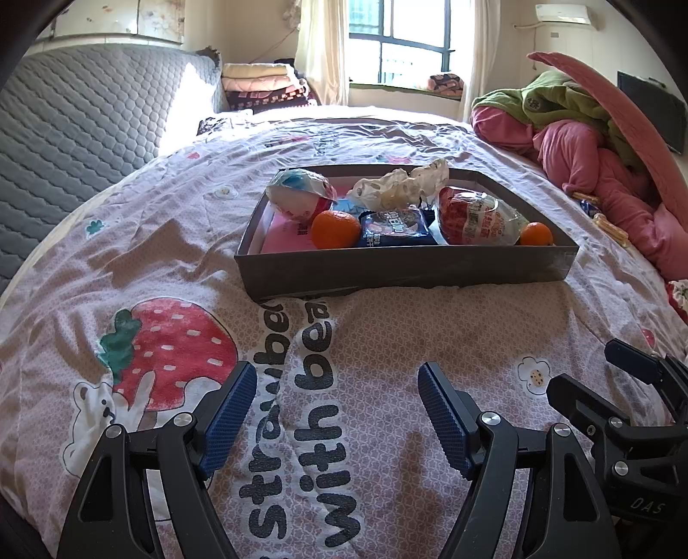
What is the depth value of the crumpled white bag at (400, 185) (m)? Number only.
0.228
What distance is the dark blue packet at (394, 228) from the camera at (m)? Number only.
0.195
Looking at this photo, would you say pixel (492, 175) is nearer to the camera than the grey box at (404, 267)?
no
Tell me how far into the scene pixel (141, 397) sits, measured from the camera. Use m. Number only.
0.114
